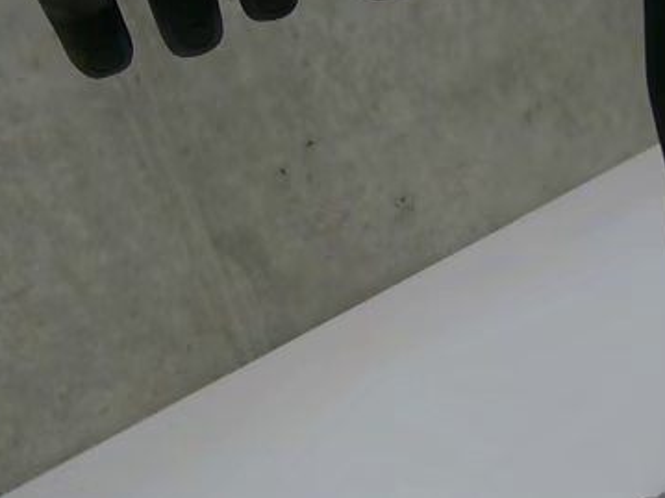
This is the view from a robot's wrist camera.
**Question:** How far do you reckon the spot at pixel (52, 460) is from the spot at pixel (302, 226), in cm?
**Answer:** 29.4 cm

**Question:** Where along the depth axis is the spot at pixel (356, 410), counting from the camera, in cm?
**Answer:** 50.7 cm

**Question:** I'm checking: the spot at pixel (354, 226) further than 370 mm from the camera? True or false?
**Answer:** true

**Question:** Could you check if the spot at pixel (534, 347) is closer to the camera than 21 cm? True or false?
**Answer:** false

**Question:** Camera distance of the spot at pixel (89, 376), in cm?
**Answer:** 63.2 cm

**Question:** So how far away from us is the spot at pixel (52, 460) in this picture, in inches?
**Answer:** 24.3 in

